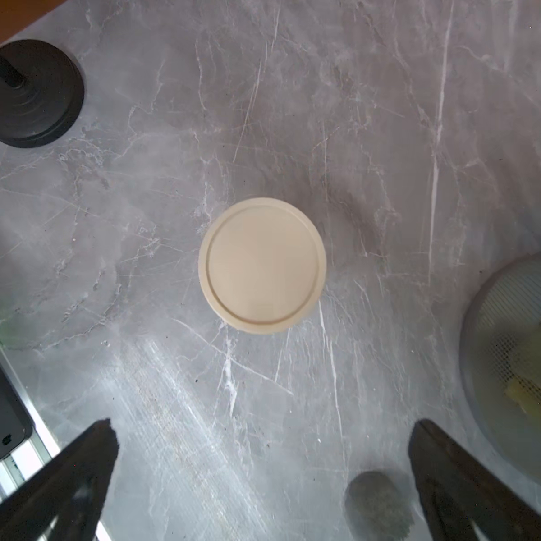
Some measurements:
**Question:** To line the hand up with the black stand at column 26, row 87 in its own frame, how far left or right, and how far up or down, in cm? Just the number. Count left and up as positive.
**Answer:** [+25.7, +10.1]

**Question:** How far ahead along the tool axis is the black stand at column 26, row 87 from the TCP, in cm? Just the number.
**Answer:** 30.5

